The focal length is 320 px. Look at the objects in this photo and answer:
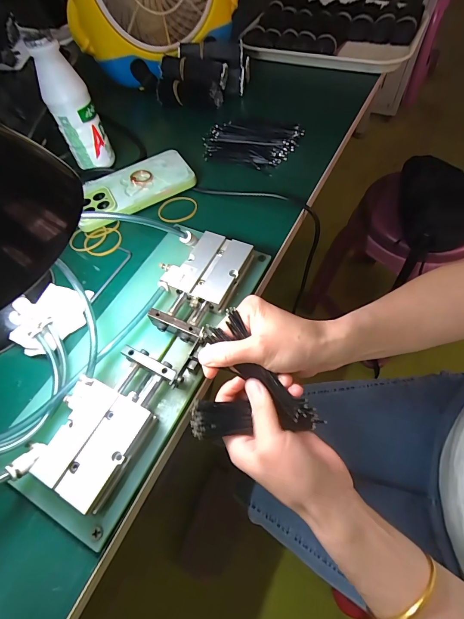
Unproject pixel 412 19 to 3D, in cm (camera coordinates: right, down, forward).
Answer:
(30.3, -48.8, 53.9)

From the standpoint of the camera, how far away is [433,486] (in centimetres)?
38.6

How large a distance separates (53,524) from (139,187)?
34.6 centimetres

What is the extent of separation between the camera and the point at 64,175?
0.175m

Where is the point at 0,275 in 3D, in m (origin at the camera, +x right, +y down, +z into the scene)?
(-0.114, -0.017, 0.158)

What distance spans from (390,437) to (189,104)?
589 mm

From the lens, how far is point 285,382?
0.261m

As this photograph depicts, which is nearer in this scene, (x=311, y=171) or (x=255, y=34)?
(x=311, y=171)

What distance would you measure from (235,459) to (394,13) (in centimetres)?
77.5

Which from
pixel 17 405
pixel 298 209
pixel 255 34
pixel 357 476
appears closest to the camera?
pixel 17 405

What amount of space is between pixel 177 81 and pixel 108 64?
11.9 cm

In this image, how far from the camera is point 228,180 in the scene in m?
0.416

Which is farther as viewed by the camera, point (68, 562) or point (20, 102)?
point (20, 102)

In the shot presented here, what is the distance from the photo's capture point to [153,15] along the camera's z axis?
1.610 feet

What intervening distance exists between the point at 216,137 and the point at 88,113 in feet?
0.518

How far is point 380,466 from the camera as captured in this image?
46.8cm

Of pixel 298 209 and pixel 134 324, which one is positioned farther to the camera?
pixel 298 209

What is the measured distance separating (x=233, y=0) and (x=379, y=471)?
2.518 ft

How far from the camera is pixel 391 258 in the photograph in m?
0.748

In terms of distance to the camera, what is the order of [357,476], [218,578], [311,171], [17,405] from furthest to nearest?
1. [218,578]
2. [357,476]
3. [311,171]
4. [17,405]

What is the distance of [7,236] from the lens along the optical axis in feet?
0.512

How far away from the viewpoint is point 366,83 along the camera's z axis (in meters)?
0.544

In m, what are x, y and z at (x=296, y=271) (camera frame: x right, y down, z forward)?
(0.217, -0.128, 1.071)
